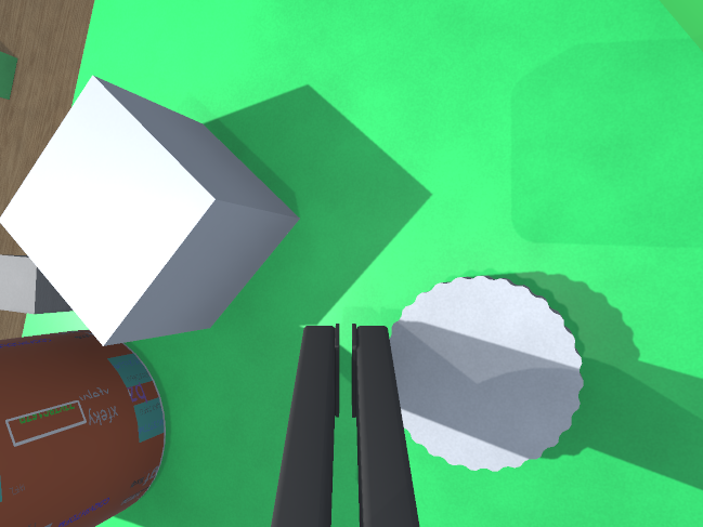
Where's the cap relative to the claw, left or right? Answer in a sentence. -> From the hand's current position, the cap is to the right.
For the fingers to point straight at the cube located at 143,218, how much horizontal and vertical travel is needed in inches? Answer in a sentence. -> You point straight at the cube located at 143,218 after moving 2.2 inches to the left and 1.6 inches up.
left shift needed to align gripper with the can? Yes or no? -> Yes
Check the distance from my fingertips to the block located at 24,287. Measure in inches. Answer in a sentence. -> The distance separating the block located at 24,287 from the fingertips is 5.2 inches.
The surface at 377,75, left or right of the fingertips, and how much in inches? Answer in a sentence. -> For the fingers to line up with the surface at 377,75, the hand should shift 0.4 inches to the right.
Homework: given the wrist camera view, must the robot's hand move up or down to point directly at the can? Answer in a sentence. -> In the camera picture, the vertical way to aim at the can is down.
